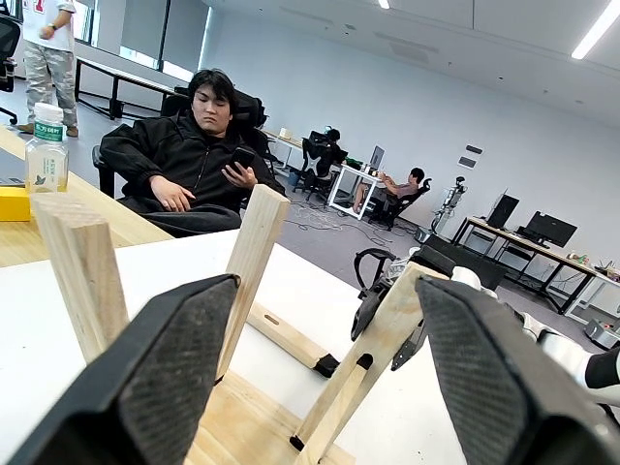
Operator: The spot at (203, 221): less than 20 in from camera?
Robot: No
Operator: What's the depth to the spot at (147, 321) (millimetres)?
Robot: Approximately 62 mm
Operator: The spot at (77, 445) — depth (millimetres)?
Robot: Approximately 45 mm
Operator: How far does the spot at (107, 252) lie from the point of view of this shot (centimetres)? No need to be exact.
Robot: Approximately 13 cm
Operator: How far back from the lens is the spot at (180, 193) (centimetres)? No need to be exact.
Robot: Approximately 99 cm
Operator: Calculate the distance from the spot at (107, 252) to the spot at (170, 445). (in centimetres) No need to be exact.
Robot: Approximately 10 cm
